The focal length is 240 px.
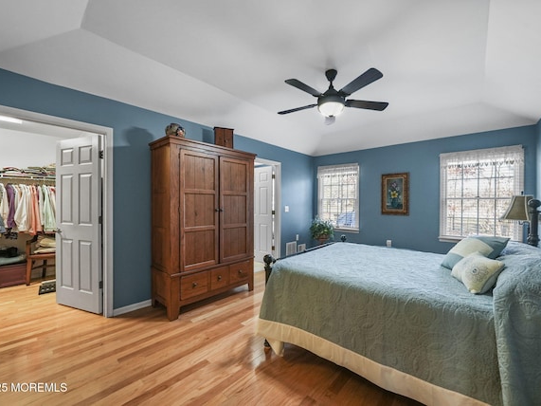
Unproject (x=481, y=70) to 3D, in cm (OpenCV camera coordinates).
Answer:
(226, -141, 253)

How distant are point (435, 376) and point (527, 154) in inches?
153

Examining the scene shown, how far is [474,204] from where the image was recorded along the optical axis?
3908mm

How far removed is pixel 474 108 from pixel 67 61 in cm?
503

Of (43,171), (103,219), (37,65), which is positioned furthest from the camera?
(43,171)

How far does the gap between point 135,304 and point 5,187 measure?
10.1 ft

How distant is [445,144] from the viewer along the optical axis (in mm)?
4082

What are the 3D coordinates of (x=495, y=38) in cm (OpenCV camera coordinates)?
(184, -134, 192)

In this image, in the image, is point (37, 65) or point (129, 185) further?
point (129, 185)

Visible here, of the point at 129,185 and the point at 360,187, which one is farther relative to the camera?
the point at 360,187

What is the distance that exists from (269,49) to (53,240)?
461 cm

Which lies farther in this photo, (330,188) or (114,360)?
(330,188)

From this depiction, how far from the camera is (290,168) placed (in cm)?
514

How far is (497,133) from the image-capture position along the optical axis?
12.0 feet

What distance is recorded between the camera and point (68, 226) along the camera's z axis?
301cm

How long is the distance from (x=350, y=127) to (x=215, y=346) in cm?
421

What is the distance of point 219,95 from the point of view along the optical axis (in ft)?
10.6

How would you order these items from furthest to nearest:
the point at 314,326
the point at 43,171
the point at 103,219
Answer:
the point at 43,171 > the point at 103,219 > the point at 314,326

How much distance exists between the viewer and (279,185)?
4875 millimetres

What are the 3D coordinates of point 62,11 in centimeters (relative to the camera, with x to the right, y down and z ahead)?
(-155, -142, 183)

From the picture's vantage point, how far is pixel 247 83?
3.02 m

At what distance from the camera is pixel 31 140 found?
453 cm

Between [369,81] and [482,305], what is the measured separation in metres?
1.84
